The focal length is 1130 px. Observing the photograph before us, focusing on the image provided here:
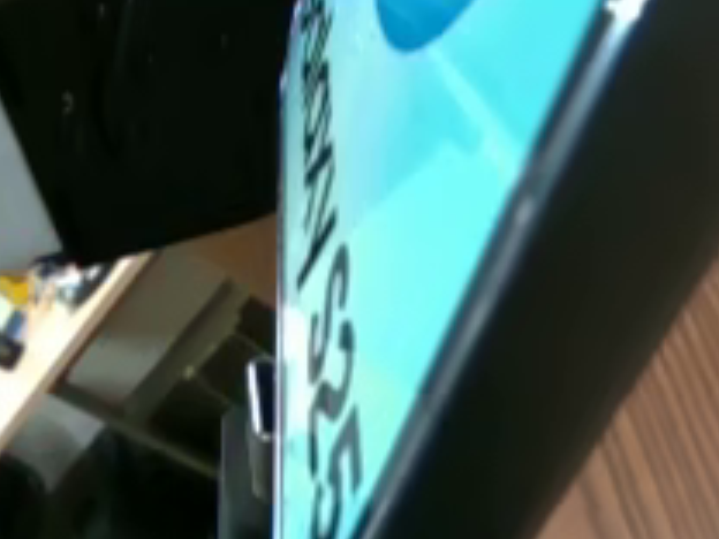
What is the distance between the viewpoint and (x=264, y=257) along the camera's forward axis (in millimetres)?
881

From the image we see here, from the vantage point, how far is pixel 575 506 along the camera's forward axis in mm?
530

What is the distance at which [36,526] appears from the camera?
102.33 inches

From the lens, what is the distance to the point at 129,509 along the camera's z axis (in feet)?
7.822

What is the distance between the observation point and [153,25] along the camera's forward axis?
0.195 meters

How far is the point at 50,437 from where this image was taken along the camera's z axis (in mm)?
2869

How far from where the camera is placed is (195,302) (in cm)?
260.2

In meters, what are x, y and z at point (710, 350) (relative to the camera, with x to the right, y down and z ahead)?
(0.153, 0.035, 0.509)

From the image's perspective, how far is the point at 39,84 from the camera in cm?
20.2

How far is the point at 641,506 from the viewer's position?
49.6 cm

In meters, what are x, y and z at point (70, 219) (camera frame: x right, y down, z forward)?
(-0.056, -0.010, 0.215)

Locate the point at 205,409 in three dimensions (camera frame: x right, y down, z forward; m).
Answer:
(-0.372, 0.333, 2.671)
